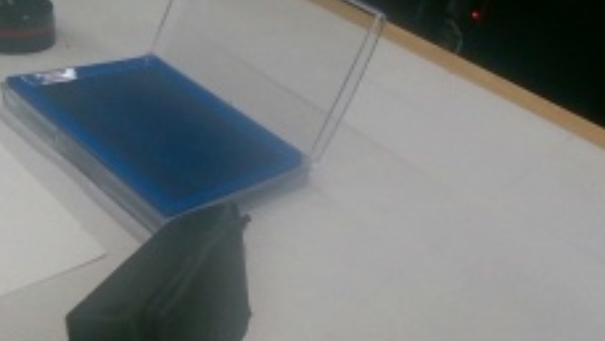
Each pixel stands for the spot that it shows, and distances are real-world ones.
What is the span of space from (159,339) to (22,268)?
0.606 ft

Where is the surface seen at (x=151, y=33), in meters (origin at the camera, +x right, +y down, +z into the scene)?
(-0.104, -0.096, 0.443)

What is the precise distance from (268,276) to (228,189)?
4.7cm

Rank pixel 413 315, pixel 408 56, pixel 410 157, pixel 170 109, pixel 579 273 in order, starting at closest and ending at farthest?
pixel 413 315
pixel 579 273
pixel 170 109
pixel 410 157
pixel 408 56

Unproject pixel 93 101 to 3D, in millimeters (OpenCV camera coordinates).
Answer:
(-103, -33, 315)

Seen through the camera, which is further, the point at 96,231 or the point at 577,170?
the point at 577,170

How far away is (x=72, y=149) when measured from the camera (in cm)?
28.6

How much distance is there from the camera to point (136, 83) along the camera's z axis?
341 millimetres

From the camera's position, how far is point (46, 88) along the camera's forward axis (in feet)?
1.043

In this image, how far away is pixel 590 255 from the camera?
0.968 feet

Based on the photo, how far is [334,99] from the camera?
302 mm

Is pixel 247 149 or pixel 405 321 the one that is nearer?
pixel 405 321

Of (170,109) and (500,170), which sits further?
(500,170)

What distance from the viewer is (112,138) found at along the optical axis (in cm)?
29.0

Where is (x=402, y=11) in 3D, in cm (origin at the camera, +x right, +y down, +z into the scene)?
(31.3, -48.3, 177.5)

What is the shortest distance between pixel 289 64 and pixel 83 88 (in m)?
0.107

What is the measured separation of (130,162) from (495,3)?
1.908 metres

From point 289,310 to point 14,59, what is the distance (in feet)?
0.798

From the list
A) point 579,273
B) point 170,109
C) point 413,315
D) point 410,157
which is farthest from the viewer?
point 410,157

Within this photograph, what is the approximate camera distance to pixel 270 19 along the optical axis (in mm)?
327

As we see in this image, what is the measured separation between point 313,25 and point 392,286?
0.470 ft

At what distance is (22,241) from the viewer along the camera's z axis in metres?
0.244

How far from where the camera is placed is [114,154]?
27.9cm
